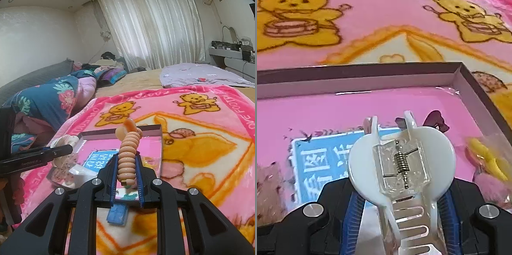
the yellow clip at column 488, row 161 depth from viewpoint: 25.0 cm
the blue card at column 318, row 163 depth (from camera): 24.3 cm
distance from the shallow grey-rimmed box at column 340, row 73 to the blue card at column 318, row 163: 10.8 cm
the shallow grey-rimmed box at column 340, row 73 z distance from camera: 29.4 cm
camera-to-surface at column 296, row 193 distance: 22.0 cm
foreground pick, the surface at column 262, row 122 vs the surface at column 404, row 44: the surface at column 262, row 122
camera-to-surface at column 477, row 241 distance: 7.1 cm
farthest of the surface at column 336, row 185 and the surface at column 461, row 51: the surface at column 461, row 51
